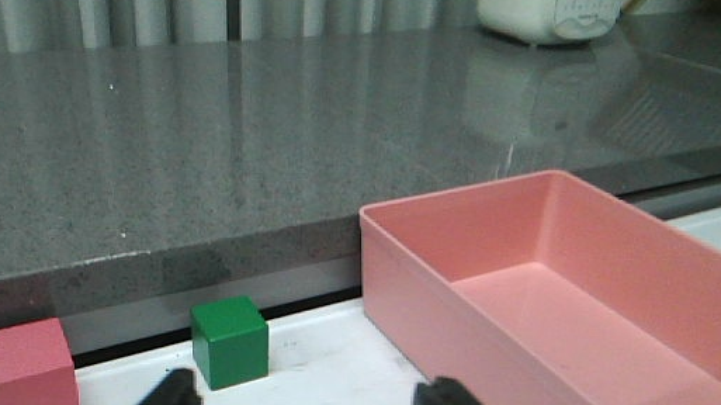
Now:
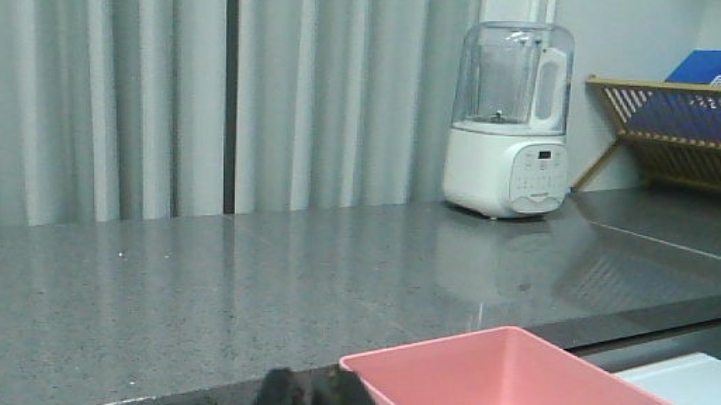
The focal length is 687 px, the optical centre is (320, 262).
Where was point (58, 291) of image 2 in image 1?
[40, 129]
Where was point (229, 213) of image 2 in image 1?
[235, 39]
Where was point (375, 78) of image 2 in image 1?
out of view
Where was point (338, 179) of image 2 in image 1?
[356, 0]
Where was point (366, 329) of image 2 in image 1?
[388, 174]
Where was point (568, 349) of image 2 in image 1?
[618, 196]
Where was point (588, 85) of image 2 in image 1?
out of view
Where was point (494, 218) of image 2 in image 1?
[534, 45]
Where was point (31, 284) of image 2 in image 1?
[11, 120]
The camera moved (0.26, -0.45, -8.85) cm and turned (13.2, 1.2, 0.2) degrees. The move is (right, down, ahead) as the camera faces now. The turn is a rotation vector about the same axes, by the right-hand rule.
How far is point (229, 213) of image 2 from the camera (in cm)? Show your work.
In image 1: (235, 39)
Lens distortion: small
Corrected for the turn = (235, 39) rotated by (-13.2, -1.2, -0.2) degrees = (224, 204)
Shift in y = 204 - 213 = -9 px, too small to triangulate
Depth by eye ≈ 131.2 cm
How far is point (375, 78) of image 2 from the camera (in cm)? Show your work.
In image 1: out of view, so can't triangulate
Depth by eye ≈ 140.0 cm
